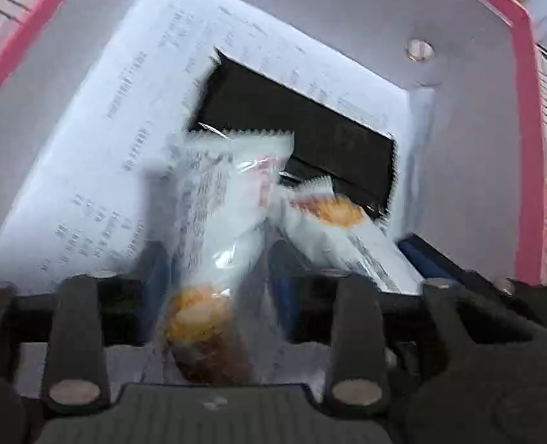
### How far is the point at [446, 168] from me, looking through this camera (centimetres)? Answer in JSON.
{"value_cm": 26.9}

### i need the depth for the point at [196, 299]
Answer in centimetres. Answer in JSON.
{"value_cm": 14.4}

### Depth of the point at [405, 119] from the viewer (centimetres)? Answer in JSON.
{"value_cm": 31.3}

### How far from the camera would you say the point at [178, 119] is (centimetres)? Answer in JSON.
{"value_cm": 24.7}

